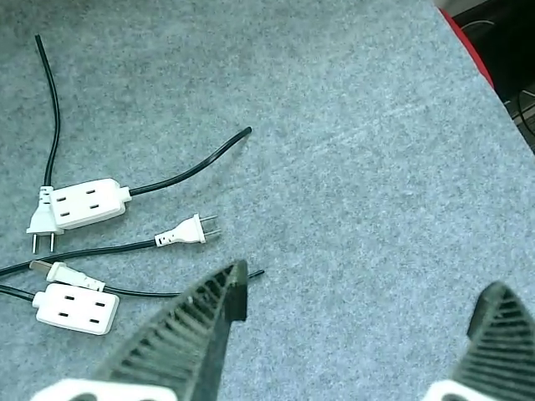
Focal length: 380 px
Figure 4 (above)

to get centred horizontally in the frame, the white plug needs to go right.
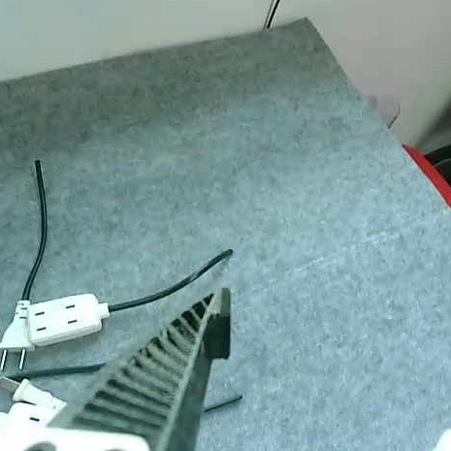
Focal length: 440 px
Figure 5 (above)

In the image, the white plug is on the left.
